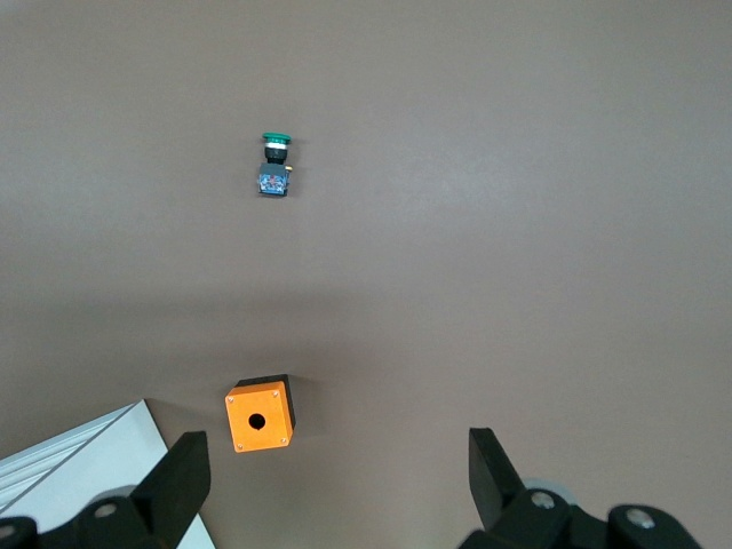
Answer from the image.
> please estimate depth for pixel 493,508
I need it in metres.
0.12
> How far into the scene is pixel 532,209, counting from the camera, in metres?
0.61
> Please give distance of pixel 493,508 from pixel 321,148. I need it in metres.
0.54
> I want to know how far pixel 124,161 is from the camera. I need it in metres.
0.60
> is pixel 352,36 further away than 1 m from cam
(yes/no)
No
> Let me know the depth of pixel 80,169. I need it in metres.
0.60
